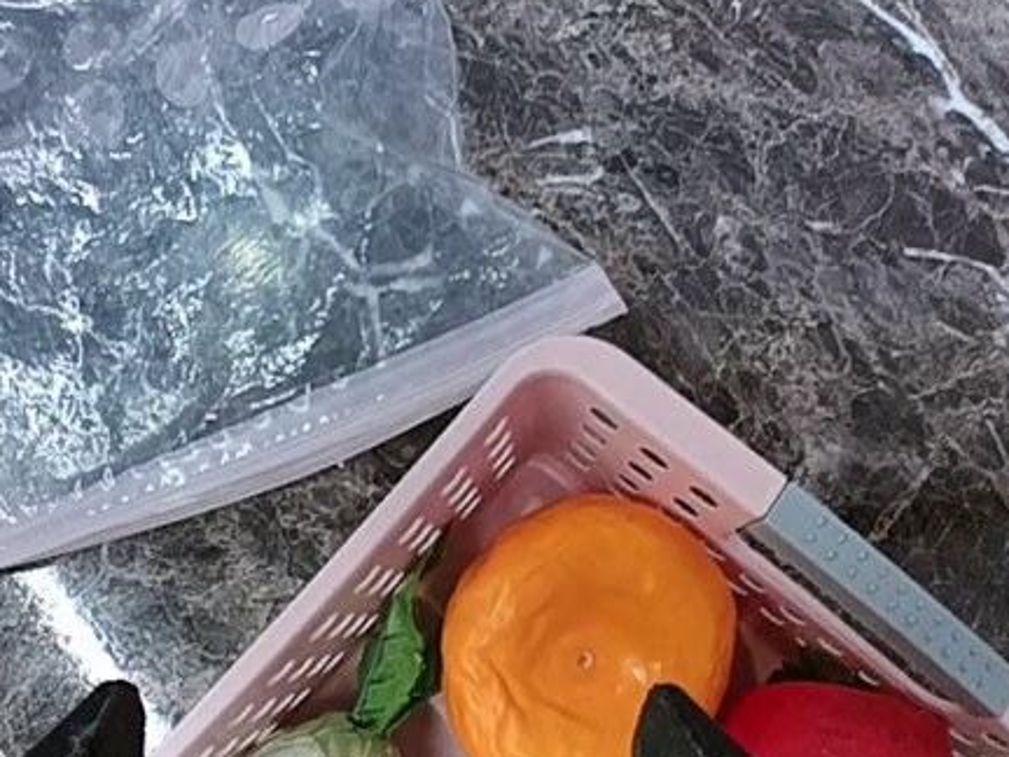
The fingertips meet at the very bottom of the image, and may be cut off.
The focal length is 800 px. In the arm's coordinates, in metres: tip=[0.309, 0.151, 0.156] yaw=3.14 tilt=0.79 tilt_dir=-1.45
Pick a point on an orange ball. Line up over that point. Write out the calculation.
Orange ball: pixel (585, 653)
Where the gripper would land: (440, 667)
Error right in the image ≈ 0.034 m
Error up in the image ≈ 0.003 m
Image right, in the arm's axes = (cos(yaw), sin(yaw)) = (cos(3.14), sin(3.14)) = (-1.000, 0.002)
Image up, in the arm's axes = (-sin(yaw), cos(yaw)) = (-0.002, -1.000)
Move = error right * image right + error up * image up = 0.034 * (-1.000, 0.002) + 0.003 * (-0.002, -1.000) = (-0.034, -0.003) m
New position = tip + move = (0.309, 0.151) + (-0.034, -0.003) = (0.275, 0.148) m
Distance to move = sqrt((-0.034)^2 + (-0.003)^2) = 0.034 m
Lined up before the move (within 0.02 m)? 0.034 >= 0.02, so no
